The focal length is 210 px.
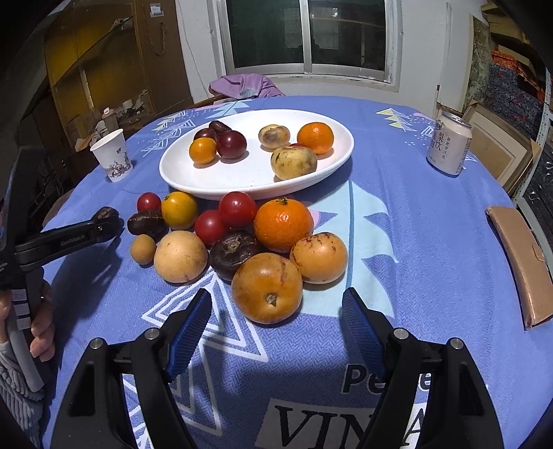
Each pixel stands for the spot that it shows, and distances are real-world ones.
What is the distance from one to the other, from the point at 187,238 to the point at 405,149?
34.8cm

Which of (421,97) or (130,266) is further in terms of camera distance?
(421,97)

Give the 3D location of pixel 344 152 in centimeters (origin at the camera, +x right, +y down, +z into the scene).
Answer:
(7.7, -9.7, 22.5)

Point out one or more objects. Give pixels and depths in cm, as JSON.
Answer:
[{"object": "orange-brown fruit", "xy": [266, 287], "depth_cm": 11.6}, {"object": "chestnut", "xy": [105, 213], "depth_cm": 18.3}, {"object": "white oval plate", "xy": [241, 176], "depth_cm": 23.9}, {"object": "drink can", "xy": [449, 145], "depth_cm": 20.9}]

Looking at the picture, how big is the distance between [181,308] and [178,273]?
27 millimetres

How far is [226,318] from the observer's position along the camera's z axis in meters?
0.139

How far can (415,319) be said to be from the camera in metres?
0.120

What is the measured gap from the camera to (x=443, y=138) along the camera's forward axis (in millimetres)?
212

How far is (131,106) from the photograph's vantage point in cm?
113.1

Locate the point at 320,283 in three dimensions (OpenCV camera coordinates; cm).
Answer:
(2.9, 3.2, 14.1)

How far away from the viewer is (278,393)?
10.3cm

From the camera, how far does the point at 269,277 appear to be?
116 mm

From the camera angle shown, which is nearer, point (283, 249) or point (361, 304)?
point (361, 304)

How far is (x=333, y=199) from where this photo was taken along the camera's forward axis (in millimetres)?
213

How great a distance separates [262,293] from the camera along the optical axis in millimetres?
116

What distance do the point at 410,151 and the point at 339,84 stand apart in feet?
3.611

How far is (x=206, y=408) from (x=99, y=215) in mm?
222

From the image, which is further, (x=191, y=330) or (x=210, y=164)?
(x=210, y=164)
